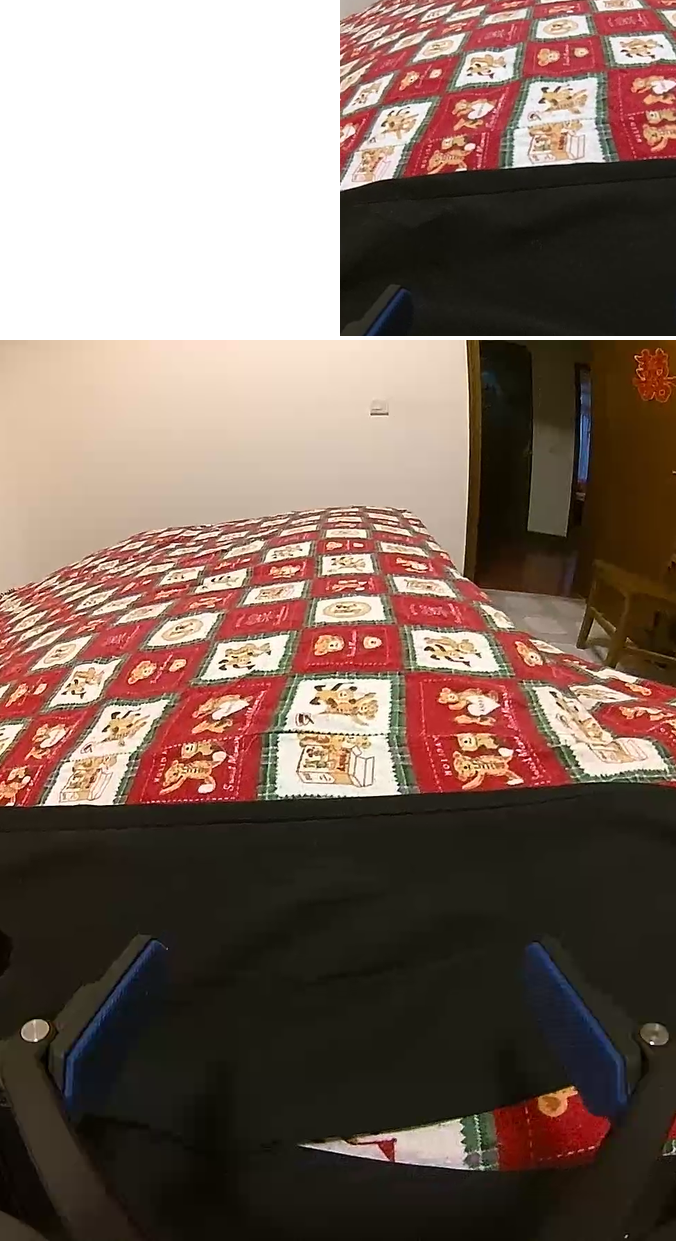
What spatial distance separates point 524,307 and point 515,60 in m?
0.31

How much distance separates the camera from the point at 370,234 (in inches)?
8.66

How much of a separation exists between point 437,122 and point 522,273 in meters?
0.21

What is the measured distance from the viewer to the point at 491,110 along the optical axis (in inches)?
13.02

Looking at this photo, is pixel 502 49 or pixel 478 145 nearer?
pixel 478 145

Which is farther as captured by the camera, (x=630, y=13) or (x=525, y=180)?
(x=630, y=13)

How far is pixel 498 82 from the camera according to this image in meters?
0.37

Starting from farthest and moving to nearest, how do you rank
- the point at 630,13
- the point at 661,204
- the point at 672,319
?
the point at 630,13, the point at 661,204, the point at 672,319

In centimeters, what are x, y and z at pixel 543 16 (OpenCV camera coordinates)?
(5.3, -25.5, 48.7)

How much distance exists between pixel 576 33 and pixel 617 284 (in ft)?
1.18

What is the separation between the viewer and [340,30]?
1.07 m

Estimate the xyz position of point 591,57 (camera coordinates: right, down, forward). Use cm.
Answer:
(9.7, -13.4, 35.6)

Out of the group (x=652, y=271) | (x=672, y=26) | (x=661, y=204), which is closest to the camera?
(x=652, y=271)

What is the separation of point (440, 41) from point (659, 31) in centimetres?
34.9

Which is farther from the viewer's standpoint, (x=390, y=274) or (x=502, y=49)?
(x=502, y=49)

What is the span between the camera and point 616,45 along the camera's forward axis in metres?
0.36

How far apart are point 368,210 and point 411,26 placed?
60.2cm

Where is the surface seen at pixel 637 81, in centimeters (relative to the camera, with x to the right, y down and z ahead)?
(13.1, -9.2, 30.0)

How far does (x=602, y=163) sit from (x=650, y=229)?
6.6 centimetres

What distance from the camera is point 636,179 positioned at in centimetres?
21.2

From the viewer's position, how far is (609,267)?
0.566 ft

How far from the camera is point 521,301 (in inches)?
6.63

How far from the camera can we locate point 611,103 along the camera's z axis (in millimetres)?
286
